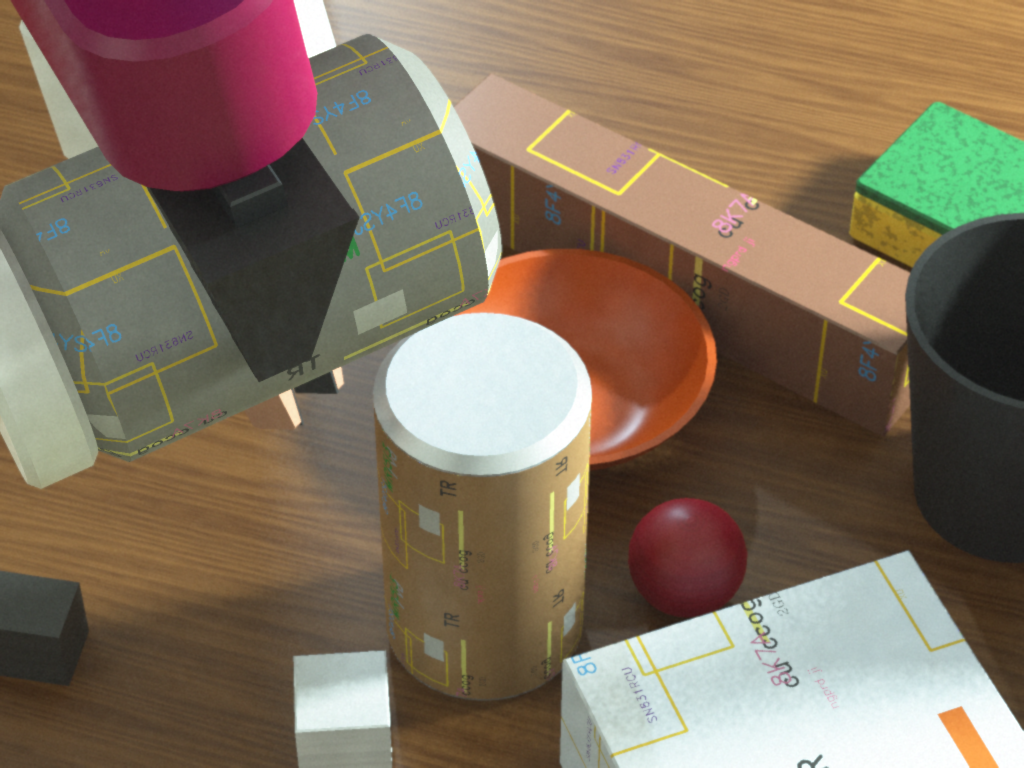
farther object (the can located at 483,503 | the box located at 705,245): box
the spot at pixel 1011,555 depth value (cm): 87.9
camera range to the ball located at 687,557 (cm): 83.9
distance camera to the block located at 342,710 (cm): 80.5
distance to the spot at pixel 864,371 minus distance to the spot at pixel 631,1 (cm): -18.2
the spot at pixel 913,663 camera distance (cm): 78.4
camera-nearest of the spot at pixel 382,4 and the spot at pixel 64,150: spot at pixel 64,150
